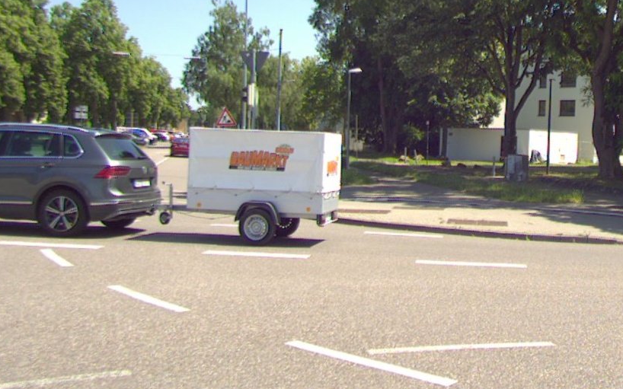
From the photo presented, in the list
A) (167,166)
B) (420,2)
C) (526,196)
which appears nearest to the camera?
(167,166)

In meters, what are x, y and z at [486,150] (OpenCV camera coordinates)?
(14.23, -3.45, 60.15)

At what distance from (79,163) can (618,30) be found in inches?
858

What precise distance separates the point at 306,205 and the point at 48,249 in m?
3.44

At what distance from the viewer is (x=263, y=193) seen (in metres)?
11.6

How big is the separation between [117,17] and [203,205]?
246ft

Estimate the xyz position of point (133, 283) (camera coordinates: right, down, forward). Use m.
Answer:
(-1.72, 0.85, 8.06)

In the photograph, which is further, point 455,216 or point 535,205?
point 535,205

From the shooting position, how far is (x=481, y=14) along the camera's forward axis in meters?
33.4

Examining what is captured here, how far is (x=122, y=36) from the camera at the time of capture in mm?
82553

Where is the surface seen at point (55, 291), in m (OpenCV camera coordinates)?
(-2.33, 0.85, 7.64)

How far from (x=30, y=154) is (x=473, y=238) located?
708cm

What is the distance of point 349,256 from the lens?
33.8ft

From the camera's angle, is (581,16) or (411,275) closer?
(411,275)

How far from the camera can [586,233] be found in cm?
1323

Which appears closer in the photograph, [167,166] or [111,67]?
[167,166]

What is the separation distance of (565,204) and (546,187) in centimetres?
461

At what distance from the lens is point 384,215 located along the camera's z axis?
1600 centimetres

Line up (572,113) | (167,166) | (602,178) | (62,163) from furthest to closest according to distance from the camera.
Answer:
1. (572,113)
2. (602,178)
3. (167,166)
4. (62,163)

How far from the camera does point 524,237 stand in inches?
527

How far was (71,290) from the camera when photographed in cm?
773

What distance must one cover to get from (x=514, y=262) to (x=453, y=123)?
6042 cm

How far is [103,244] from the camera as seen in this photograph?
1107 centimetres
